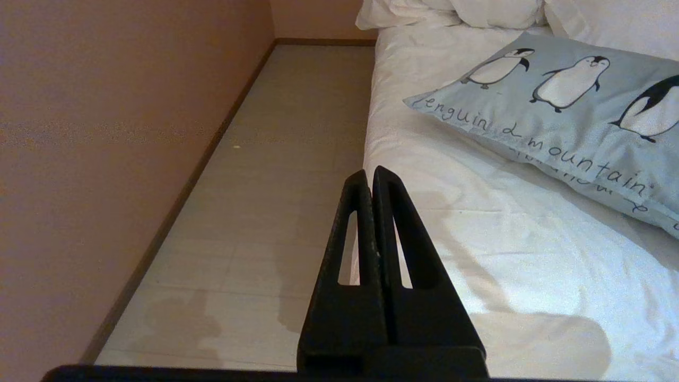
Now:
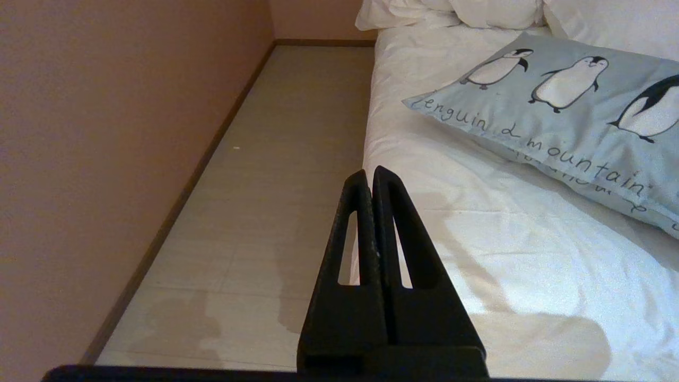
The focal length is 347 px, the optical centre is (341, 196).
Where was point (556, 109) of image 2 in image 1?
[557, 109]
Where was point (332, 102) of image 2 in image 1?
[333, 102]
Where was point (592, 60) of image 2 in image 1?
[593, 60]
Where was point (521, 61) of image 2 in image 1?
[522, 61]
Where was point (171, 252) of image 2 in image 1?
[171, 251]
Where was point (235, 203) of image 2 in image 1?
[235, 203]
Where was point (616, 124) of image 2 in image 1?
[618, 124]
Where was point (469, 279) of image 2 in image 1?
[469, 279]
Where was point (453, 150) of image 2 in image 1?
[453, 149]
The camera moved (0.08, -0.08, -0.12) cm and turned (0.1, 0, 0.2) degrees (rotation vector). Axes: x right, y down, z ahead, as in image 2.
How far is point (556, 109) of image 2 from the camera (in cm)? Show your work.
In image 1: (557, 109)
Lens distortion: small
Corrected for the turn = (557, 109) rotated by (-0.1, 0, -0.2) degrees = (557, 109)
Shift in x = 557 - 556 = 1 px, too small to triangulate
Depth ~ 51.3 cm
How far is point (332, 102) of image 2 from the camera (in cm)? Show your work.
In image 1: (333, 102)
Lens distortion: small
Corrected for the turn = (333, 102) rotated by (-0.1, 0, -0.2) degrees = (333, 103)
Shift in x = 333 - 332 = 1 px, too small to triangulate
Depth ~ 180.5 cm
